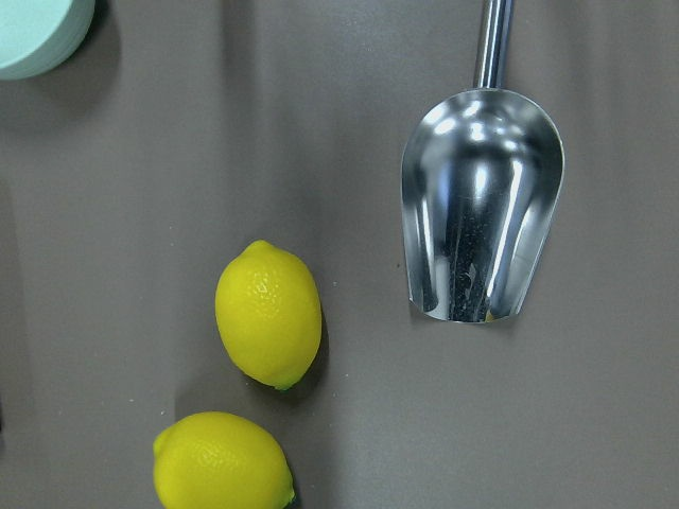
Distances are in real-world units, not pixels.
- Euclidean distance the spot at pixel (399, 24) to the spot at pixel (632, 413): 30.8 centimeters.
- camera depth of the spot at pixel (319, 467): 34.0 centimeters.
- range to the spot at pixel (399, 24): 34.7 centimeters.
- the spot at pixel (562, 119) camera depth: 33.4 centimeters.
